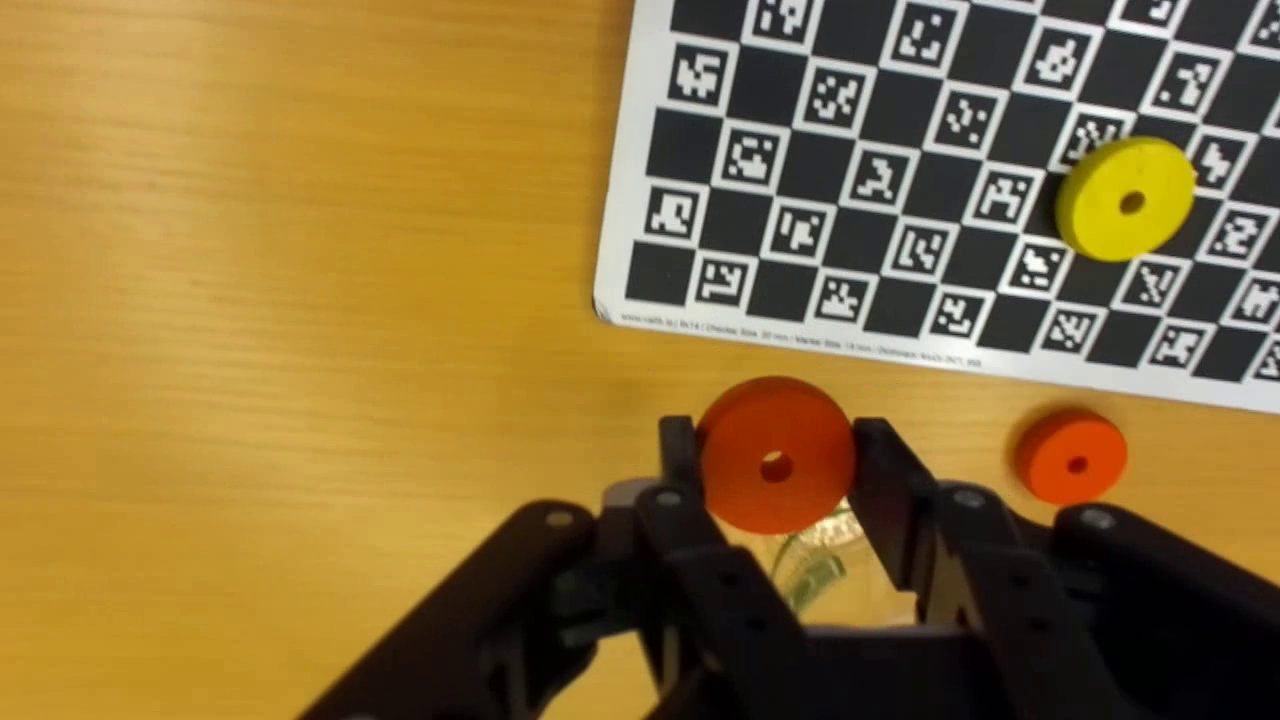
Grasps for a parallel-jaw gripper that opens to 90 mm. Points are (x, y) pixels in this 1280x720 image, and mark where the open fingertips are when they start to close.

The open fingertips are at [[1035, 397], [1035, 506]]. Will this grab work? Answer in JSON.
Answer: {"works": true}

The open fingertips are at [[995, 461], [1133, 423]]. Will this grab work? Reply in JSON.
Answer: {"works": true}

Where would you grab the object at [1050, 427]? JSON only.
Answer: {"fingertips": [[998, 466], [1131, 435]]}

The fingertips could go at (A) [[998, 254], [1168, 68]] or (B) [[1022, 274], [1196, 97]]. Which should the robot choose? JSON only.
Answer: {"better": "B", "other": "slips"}

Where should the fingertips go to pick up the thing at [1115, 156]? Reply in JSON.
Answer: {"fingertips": [[1059, 281], [1177, 100]]}

